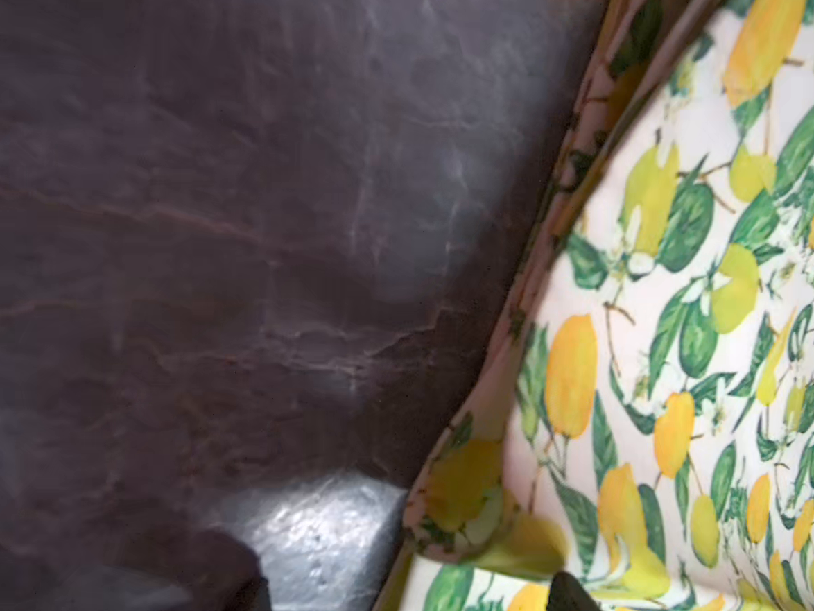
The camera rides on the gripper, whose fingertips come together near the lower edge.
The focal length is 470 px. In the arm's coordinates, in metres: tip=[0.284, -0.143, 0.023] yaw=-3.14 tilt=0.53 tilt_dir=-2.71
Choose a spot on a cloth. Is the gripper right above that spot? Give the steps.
Cloth: at (772, 304)
Going straight down, the gripper lands at: (369, 551)
Error right in the image ≈ 0.129 m
Error up in the image ≈ 0.045 m
Image right, in the arm's axes = (cos(yaw), sin(yaw)) = (cos(-3.14), sin(-3.14)) = (-1.000, -0.002)
Image up, in the arm's axes = (-sin(yaw), cos(yaw)) = (0.002, -1.000)
Move = error right × image right + error up × image up = 0.129 × (-1.000, -0.002) + 0.045 × (0.002, -1.000) = (-0.129, -0.045) m
New position = tip + move = (0.284, -0.143) + (-0.129, -0.045) = (0.155, -0.188) m
Length of the move = √((-0.129)² + (-0.045)²) = 0.137 m
Lined up (within 0.02 m)? 0.137 ≥ 0.02, so no
